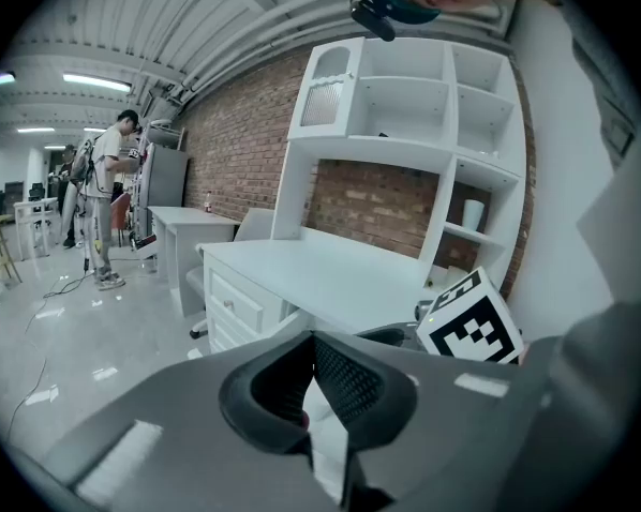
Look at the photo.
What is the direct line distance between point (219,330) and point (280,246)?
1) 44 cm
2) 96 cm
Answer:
1) 44 cm
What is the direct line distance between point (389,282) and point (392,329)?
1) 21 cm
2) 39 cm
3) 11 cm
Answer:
2) 39 cm
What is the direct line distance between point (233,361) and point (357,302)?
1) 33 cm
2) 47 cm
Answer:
1) 33 cm
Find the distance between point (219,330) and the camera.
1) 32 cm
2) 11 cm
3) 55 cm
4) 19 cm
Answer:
3) 55 cm
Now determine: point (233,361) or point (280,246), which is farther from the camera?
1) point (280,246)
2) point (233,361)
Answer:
1) point (280,246)
